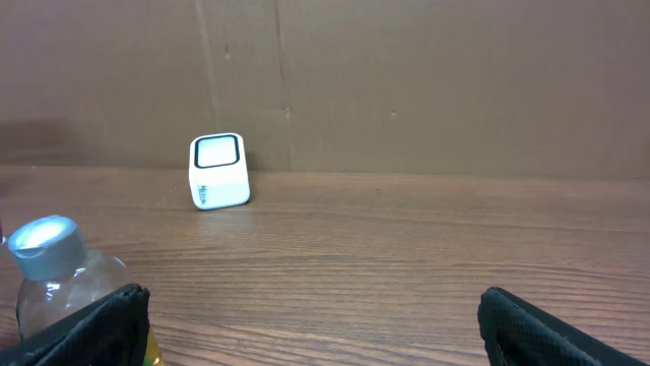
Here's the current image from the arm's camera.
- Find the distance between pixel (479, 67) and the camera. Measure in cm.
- 51.8 cm
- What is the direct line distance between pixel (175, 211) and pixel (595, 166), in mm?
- 702 mm
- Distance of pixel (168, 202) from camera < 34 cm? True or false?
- False
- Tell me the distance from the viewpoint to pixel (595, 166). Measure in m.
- 0.549 m
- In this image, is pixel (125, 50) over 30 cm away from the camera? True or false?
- True
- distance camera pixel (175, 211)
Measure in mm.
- 529 mm
